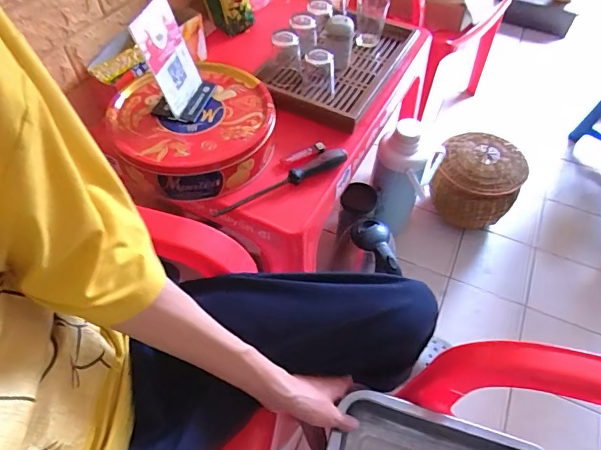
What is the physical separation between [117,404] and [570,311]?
1.183 m

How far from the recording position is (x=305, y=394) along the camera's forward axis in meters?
0.477

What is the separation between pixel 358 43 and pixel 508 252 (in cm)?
74.6

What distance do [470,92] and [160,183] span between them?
1.484 metres

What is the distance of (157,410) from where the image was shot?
44.8cm

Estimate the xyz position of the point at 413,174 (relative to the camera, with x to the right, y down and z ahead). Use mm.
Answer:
(275, -122, 1054)

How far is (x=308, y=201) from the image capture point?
70.8 centimetres

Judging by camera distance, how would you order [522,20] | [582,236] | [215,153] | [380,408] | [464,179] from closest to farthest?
1. [380,408]
2. [215,153]
3. [464,179]
4. [582,236]
5. [522,20]

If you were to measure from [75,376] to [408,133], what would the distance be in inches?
35.72

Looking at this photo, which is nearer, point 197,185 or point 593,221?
point 197,185

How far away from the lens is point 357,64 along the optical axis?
0.876 meters

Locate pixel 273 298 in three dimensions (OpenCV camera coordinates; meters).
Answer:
(-0.031, 0.086, 0.508)

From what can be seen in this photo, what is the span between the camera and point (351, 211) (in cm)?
112.5

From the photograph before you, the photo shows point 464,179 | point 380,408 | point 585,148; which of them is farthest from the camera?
point 585,148

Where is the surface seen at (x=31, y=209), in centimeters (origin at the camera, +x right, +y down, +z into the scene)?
(-17.0, -1.0, 27.4)

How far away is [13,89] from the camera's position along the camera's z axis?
24.3 cm

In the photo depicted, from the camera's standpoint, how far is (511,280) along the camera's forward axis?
1.211m

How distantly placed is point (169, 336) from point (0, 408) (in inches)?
5.38

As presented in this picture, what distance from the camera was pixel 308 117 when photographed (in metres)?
0.801

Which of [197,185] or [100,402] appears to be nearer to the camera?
[100,402]

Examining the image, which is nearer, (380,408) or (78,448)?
(78,448)

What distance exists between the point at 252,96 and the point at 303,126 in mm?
125

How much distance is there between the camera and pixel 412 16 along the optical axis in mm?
1201
